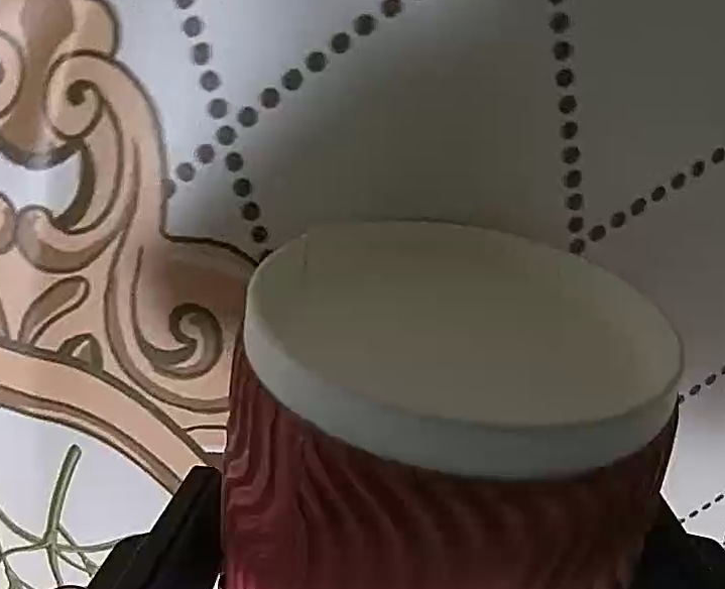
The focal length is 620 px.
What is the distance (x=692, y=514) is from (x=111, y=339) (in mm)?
176

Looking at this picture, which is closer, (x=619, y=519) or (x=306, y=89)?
(x=619, y=519)

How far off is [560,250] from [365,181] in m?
0.04

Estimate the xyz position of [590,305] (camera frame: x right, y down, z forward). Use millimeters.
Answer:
(34, 1, 88)

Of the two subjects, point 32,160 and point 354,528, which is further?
point 32,160

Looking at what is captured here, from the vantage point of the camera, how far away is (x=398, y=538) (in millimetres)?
68

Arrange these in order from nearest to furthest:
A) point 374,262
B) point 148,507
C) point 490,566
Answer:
point 490,566 < point 374,262 < point 148,507

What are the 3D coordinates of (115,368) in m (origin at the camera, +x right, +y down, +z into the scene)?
(-0.053, 0.016, 0.126)

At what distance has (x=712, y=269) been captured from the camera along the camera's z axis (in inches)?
4.74

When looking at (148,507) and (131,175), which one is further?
(148,507)

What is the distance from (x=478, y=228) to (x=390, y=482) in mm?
60

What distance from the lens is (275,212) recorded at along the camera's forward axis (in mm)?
110

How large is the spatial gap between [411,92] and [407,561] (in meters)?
0.07

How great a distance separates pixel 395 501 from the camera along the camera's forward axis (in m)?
0.07

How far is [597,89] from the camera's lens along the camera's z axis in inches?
3.89

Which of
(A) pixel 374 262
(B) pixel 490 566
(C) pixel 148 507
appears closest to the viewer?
(B) pixel 490 566

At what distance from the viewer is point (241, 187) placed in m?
0.11

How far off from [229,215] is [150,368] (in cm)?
4.1

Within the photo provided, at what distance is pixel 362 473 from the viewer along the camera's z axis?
6.7 centimetres

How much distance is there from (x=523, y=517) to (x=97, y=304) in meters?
0.09

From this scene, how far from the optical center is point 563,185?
109mm

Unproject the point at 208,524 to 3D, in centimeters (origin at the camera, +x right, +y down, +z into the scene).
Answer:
(-2.7, 3.9, 10.0)

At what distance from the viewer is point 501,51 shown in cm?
9.5
